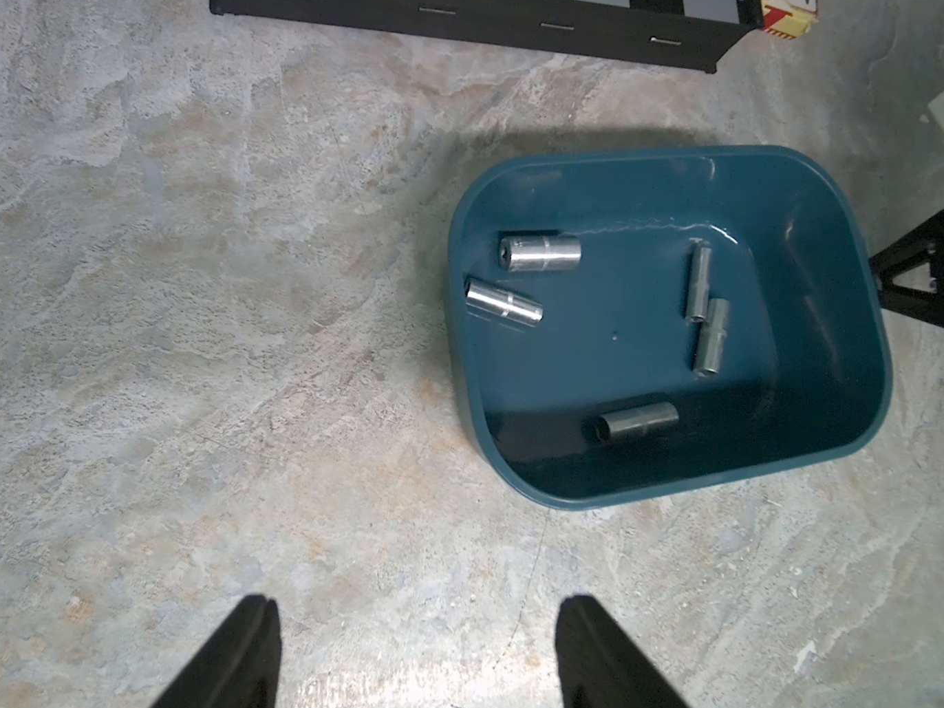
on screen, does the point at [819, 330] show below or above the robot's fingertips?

above

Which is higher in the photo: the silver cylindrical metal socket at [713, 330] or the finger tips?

the silver cylindrical metal socket at [713, 330]

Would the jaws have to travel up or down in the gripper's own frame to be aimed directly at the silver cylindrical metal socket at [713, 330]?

down

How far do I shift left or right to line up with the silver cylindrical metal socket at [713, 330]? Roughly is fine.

19 cm to the right

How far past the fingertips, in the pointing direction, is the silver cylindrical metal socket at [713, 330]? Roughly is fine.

21 cm

